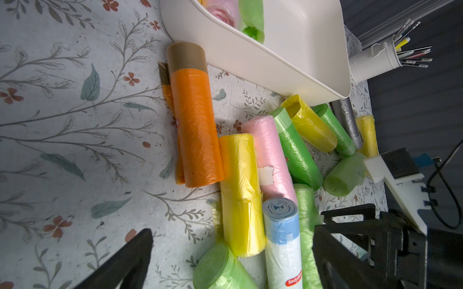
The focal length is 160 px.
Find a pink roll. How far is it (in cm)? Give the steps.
Position in the image: (275, 181)
Endpoints: (255, 117), (279, 197)
Size in the image = √((279 - 255)² + (197 - 117)²) = 84 px
Physical size ≈ 10.5 cm
Depth = focal length × physical size / size in the image = 160 × 10.5 / 84 = 20.0 cm
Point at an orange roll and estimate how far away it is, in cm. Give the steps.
Position in the image: (198, 140)
Endpoints: (182, 42), (205, 185)
Size in the image = √((205 - 182)² + (185 - 42)²) = 145 px
Physical size ≈ 14.3 cm
Depth = focal length × physical size / size in the image = 160 × 14.3 / 145 = 15.8 cm
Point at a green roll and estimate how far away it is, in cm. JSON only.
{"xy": [304, 172], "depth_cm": 26.8}
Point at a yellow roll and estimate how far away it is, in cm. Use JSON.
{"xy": [316, 133], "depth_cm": 29.7}
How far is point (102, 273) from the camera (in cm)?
6.4
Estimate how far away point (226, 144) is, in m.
0.190
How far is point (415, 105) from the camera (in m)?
0.566
